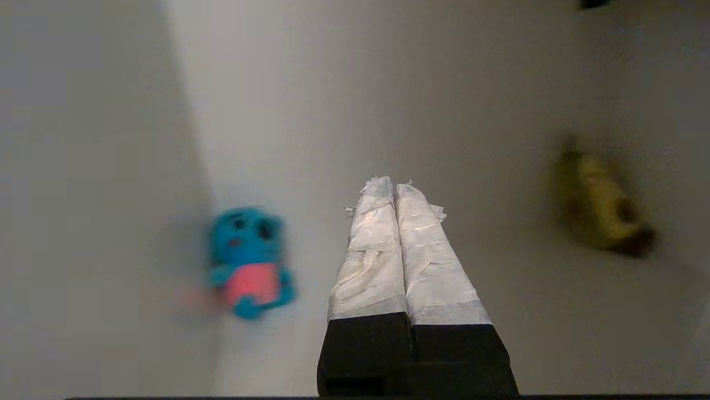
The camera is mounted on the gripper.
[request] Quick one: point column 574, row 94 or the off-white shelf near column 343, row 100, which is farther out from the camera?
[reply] Point column 574, row 94.
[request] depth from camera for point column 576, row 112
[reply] 69.8 cm.
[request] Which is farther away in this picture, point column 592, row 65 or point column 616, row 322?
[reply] Point column 592, row 65.
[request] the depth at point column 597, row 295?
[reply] 58.1 cm.
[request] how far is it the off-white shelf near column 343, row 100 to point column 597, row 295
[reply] 51.1 cm.
